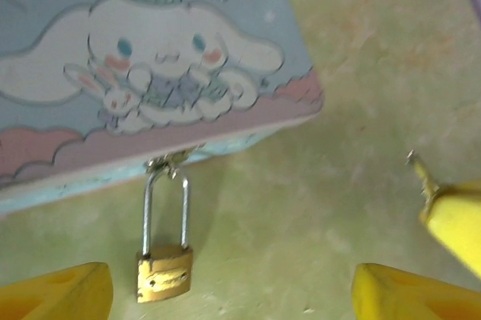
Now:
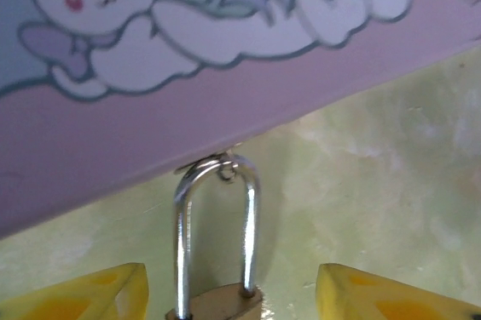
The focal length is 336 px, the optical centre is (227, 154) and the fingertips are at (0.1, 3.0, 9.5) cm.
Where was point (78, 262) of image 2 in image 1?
[91, 224]
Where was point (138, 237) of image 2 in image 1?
[125, 214]
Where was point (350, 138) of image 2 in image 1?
[269, 171]
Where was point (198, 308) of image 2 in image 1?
[155, 251]
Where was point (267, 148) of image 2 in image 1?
[210, 171]
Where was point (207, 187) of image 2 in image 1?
[169, 190]
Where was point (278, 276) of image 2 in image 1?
[210, 250]
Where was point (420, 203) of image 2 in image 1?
[319, 217]
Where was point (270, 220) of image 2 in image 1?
[207, 216]
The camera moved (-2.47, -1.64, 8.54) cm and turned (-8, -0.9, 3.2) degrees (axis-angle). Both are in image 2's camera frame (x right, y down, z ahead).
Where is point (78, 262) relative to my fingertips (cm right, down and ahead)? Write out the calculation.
Match in image 1: (91, 224)
Lens distortion: small
Without the rotation = (91, 224) rotated by (8, 0.9, -3.2) degrees = (103, 183)
Parallax in y = 183 - 262 = -79 px
Pixels from centre = 183 - 154 = 29 px
Depth = (focal length × move down - pixels from centre × move ahead) / parallax = (336 × (-1.64) - 29 × 8.54) / (-79) = (-551.04 - 247.66) / (-79) = -798.7 / (-79) = 10.1 cm
Right of the camera = (x - centre x) × depth / focal length = (78 - 227) × 10.1 / 336 = -4.5 cm
Down from the camera = (y - centre y) × depth / focal length = (262 - 154) × 10.1 / 336 = 3.2 cm
From the fingertips = (right, down, depth) - fingertips = (-4.5, 3.2, 10.1) - (0.1, 3.0, 9.5) = (-4.6, 0.2, 0.6) cm
Between the fingers? maybe
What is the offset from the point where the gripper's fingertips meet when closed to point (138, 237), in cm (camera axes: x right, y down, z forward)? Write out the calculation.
Match in image 1: (125, 214)
Lens distortion: small
Without the rotation = (125, 214) rotated by (8, 0.9, -3.2) degrees = (134, 172)
Parallax in y = 172 - 237 = -65 px
Pixels from centre = 172 - 154 = 18 px
Depth = (focal length × move down - pixels from centre × move ahead) / parallax = (336 × (-1.64) - 18 × 8.54) / (-65) = (-551.04 - 153.72) / (-65) = -704.76 / (-65) = 10.8 cm
Right of the camera = (x - centre x) × depth / focal length = (138 - 227) × 10.8 / 336 = -2.9 cm
Down from the camera = (y - centre y) × depth / focal length = (237 - 154) × 10.8 / 336 = 2.7 cm
From the fingertips = (right, down, depth) - fingertips = (-2.9, 2.7, 10.8) - (0.1, 3.0, 9.5) = (-3.0, -0.3, 1.3) cm
Between the fingers? maybe
